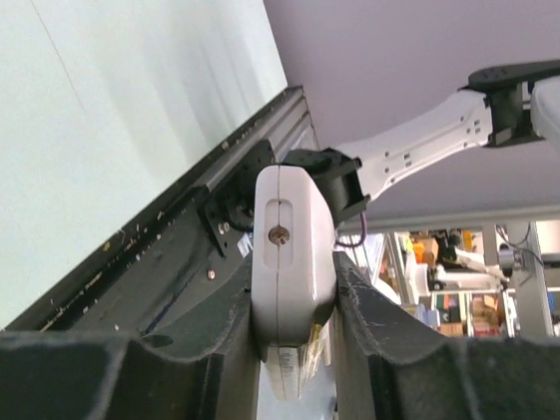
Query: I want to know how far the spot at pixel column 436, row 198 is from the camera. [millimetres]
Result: 809
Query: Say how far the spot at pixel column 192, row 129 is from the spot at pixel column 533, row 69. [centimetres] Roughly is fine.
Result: 40
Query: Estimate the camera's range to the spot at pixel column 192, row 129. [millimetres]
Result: 475
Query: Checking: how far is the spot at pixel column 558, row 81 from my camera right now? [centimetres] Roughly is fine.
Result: 46
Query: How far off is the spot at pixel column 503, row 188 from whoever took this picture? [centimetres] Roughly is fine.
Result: 76
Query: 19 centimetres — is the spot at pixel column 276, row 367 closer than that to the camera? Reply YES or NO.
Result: YES
